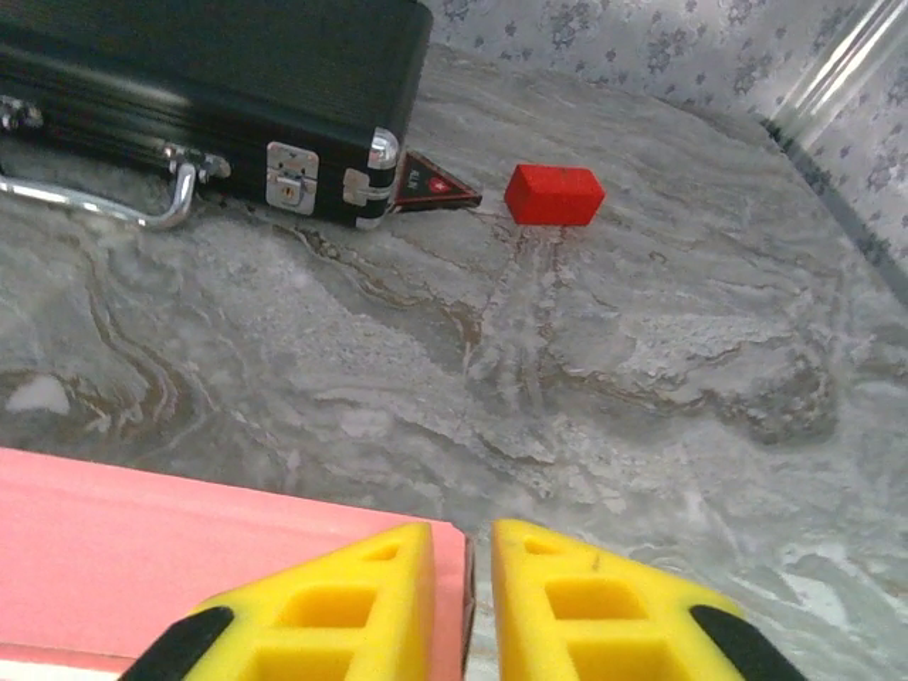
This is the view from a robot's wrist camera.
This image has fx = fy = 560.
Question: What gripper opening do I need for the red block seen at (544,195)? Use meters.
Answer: It measures about 0.040 meters.

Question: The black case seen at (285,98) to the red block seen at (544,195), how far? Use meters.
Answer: It's about 0.171 meters.

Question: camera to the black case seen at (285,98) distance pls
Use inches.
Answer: 11.3 inches from the camera.

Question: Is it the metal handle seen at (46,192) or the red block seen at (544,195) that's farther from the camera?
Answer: The more distant is the red block.

